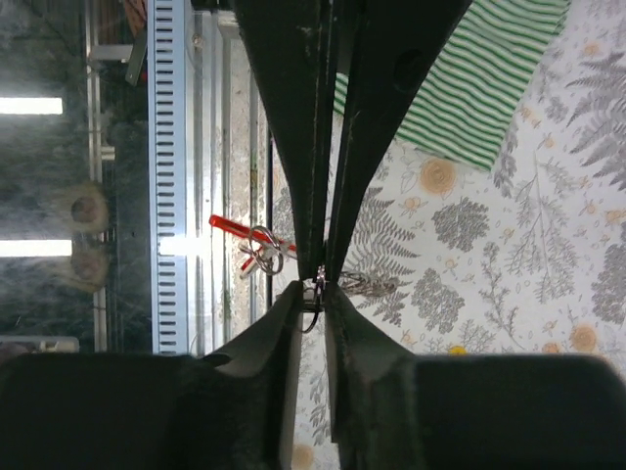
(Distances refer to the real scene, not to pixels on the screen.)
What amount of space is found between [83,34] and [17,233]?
22.9 centimetres

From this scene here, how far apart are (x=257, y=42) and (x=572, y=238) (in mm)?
456

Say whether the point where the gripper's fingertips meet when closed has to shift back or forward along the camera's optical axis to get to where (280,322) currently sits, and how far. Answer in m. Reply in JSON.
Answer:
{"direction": "back", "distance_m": 0.051}

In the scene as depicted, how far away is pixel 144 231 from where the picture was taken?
1.381ft

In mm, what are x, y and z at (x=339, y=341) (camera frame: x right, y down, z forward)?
(5, 23, 88)

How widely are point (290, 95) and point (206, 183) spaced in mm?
346

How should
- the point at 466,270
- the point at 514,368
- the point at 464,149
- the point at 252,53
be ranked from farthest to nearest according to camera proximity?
the point at 466,270 → the point at 464,149 → the point at 252,53 → the point at 514,368

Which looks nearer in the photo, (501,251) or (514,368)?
(514,368)

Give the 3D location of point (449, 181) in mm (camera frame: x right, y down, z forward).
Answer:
(145, -63, 418)

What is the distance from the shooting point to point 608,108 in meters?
0.413

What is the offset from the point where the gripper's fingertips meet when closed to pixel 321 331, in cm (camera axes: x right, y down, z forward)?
(0.6, 8.4, 28.0)

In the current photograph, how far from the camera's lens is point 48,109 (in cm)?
41.1

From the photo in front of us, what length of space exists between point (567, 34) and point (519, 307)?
0.988 feet

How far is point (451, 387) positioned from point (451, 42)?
446 mm

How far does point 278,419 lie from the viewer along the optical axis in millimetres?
71

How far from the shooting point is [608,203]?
0.420 metres

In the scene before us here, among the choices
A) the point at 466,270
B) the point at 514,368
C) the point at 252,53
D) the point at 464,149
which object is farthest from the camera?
the point at 466,270

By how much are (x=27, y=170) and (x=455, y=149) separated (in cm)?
46.3

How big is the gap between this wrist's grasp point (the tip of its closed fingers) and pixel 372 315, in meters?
0.294

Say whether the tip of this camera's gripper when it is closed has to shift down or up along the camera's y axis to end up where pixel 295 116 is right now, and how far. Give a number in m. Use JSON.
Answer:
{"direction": "up", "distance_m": 0.049}

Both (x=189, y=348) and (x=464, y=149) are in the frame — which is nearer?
(x=464, y=149)

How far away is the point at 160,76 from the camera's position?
1.341ft

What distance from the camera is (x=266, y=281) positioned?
42.6 centimetres

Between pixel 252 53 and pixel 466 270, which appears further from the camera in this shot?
pixel 466 270

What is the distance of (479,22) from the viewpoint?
396mm

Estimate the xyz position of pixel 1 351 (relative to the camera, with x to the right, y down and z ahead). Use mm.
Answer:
(-359, 127, 431)

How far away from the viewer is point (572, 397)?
1.26 inches
